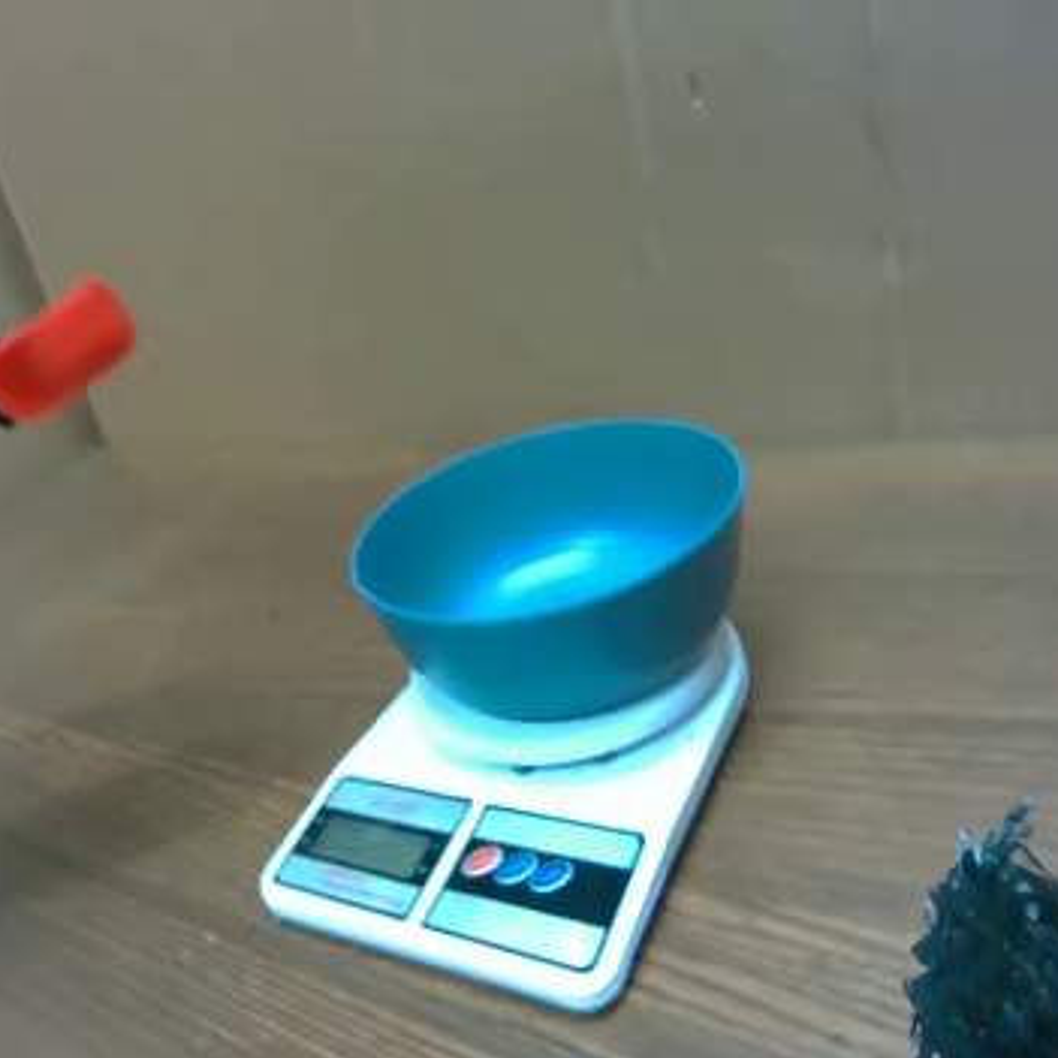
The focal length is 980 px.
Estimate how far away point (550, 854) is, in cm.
35.0
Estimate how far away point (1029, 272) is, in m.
0.53
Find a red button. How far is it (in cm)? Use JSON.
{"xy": [483, 857], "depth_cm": 35.9}
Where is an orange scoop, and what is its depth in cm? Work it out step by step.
Position in the image: (67, 348)
Edges: (25, 325), (74, 394)
Size in pixels = √((74 − 25)² + (394 − 325)²) = 85 px
True size ≈ 2.8 cm
Distance from the camera = focal length × true size / size in pixels = 980 × 2.8 / 85 = 32.3 cm
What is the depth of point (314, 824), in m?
0.40
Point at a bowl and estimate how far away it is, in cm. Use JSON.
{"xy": [550, 559], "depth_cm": 48.4}
